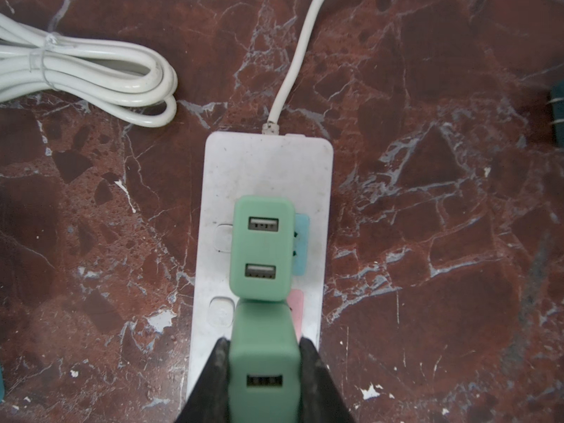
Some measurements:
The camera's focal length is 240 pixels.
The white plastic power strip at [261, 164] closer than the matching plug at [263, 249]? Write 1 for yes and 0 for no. 0
